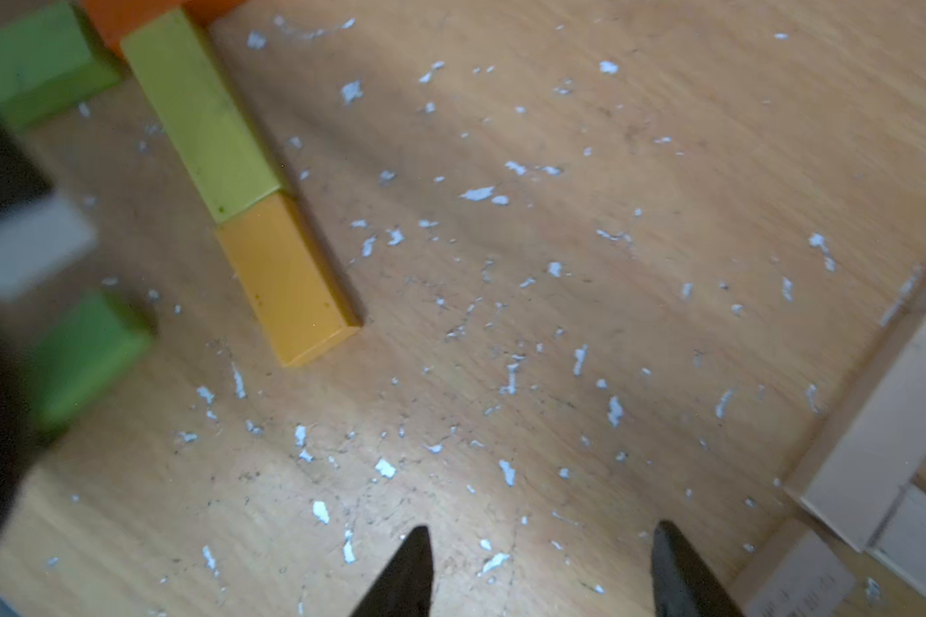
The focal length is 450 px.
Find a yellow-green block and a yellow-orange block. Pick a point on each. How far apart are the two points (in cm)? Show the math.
Yellow-green block: at (169, 54), depth ≈ 18.8 cm
Yellow-orange block: at (280, 263), depth ≈ 17.5 cm
Offset in the image plane ≈ 9.9 cm
Depth offset = 18.8 - 17.5 = 1.3 cm
Total distance = sqrt(offset in the image plane^2 + depth offset^2) = sqrt(9.9^2 + 1.3^2) = 10.0 cm
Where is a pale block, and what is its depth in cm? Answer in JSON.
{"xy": [889, 421], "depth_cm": 17.3}
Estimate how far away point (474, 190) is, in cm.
19.5
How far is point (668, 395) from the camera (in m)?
0.186
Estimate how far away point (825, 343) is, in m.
0.190
